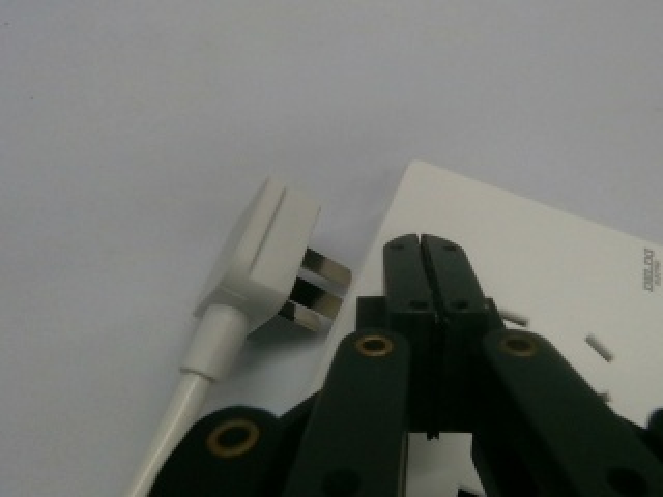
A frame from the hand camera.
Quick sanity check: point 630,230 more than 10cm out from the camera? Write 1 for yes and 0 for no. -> 1
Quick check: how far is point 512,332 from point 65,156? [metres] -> I'd say 0.161m.
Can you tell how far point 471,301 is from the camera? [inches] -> Depth: 3.1in.
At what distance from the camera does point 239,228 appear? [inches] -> Depth: 4.9in.
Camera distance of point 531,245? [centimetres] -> Somewhere near 12.5cm.
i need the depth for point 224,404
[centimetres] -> The camera is 12.5cm from point 224,404.
